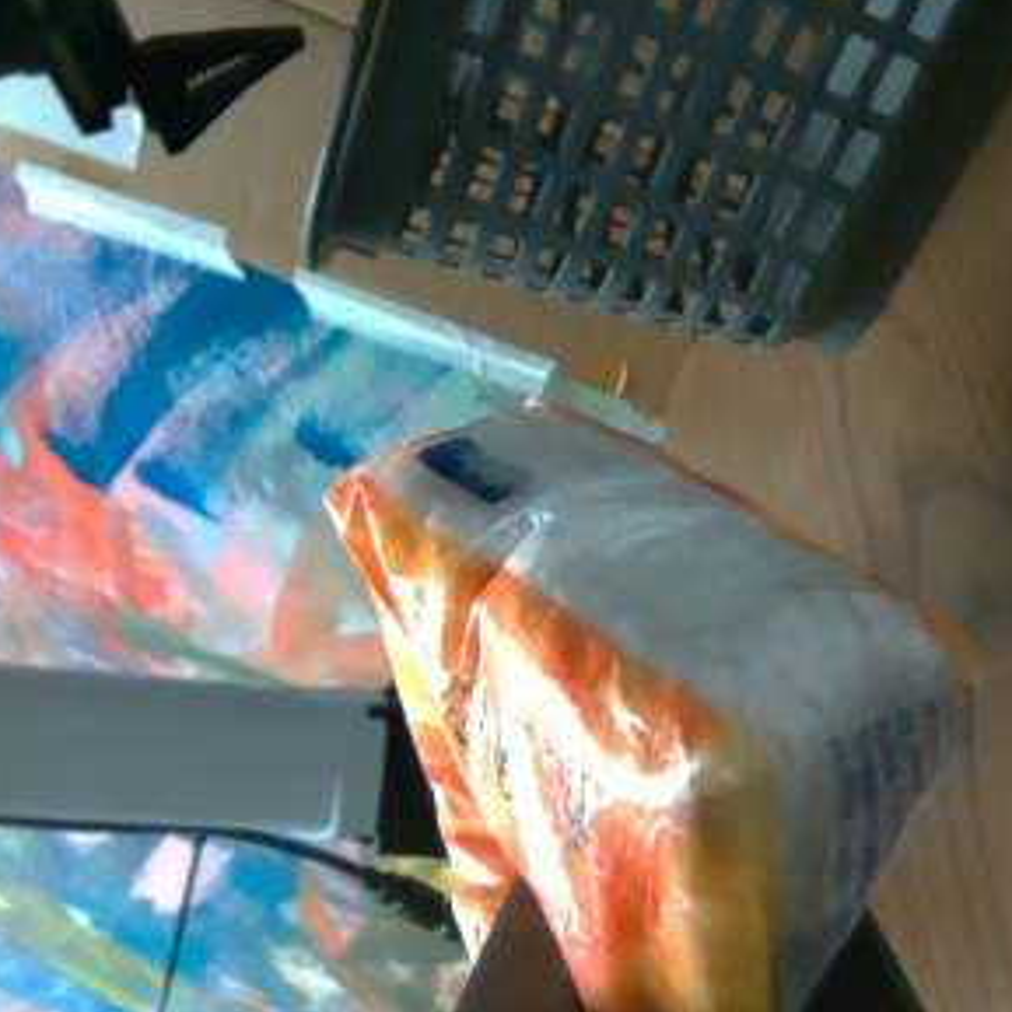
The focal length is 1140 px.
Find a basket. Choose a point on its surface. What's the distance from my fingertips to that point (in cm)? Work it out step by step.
Where the fingertips would meet: at (642, 910), depth ≈ 9.5 cm
Basket: at (691, 57), depth ≈ 49.8 cm
Ahead = object depth − fingertip depth = 49.8 − 9.5 = 40.3 cm
Right of the fingertips ≈ 2.1 cm
Down from the fingertips ≈ -22.6 cm
Straight-line distance = √(ahead² + right² + down²) = √(40.3² + 2.1² + (-22.6)²) = 46.3 cm
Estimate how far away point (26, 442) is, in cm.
104.2
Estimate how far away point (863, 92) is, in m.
0.513
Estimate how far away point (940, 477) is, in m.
0.459
